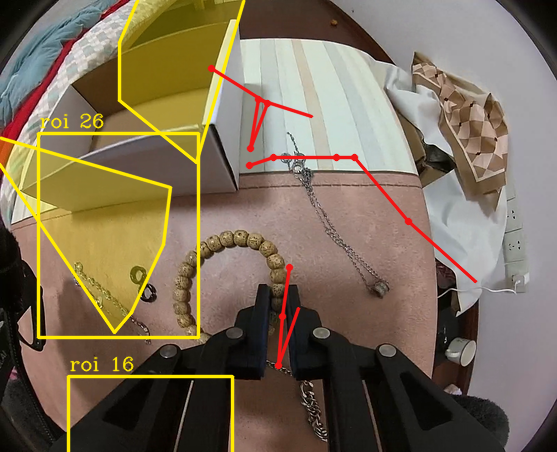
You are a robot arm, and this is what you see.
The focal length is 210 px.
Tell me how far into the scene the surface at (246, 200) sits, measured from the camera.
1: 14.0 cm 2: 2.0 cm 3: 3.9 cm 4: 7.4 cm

1: 14.0 cm

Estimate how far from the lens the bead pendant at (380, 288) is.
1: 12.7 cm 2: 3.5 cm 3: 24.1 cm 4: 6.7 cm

1: 12.7 cm

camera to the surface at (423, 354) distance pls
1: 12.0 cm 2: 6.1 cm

1: 12.0 cm

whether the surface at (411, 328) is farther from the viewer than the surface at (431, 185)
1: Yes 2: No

2: No

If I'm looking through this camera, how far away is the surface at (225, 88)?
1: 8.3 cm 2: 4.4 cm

1: 8.3 cm

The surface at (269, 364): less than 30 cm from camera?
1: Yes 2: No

1: Yes

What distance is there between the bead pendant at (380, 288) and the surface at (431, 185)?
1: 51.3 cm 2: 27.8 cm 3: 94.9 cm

1: 51.3 cm

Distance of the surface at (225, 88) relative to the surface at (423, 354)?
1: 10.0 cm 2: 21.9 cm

2: 21.9 cm

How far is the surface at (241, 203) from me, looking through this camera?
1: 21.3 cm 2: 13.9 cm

2: 13.9 cm

